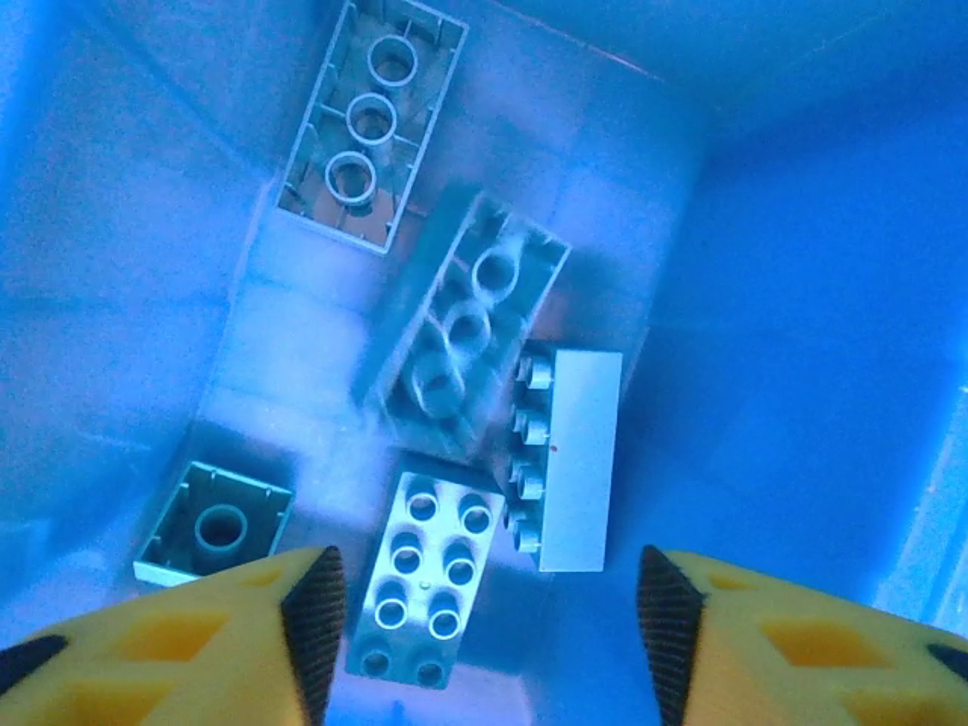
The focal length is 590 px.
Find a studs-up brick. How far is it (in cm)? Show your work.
Position in the image: (425, 577)
Endpoints: (394, 681), (454, 481)
Span in pixels = √((454 − 394)² + (681 − 481)²) = 209 px
Physical span ≈ 6.2 cm
Distance from the camera = focal length × physical span / span in pixels = 590 × 6.2 / 209 = 17.5 cm
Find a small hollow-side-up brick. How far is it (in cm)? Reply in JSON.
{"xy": [220, 524], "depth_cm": 16.5}
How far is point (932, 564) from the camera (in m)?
0.09
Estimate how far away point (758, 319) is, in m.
0.14
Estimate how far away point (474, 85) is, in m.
0.18
